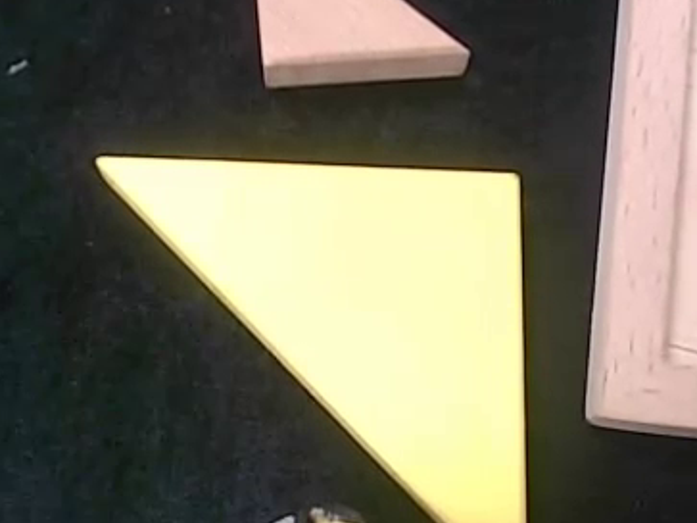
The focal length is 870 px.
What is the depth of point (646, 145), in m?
0.14
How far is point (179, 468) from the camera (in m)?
0.14
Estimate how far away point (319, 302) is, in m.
0.14
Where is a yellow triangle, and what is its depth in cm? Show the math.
Position in the image: (386, 308)
Opposite edges: (304, 385), (517, 177)
Apparent size = √((517 − 304)² + (385 − 177)²) = 298 px
Actual size ≈ 4.9 cm
Distance = focal length × actual size / apparent size = 870 × 4.9 / 298 = 14.3 cm
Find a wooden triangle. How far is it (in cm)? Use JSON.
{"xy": [342, 22], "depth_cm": 14.8}
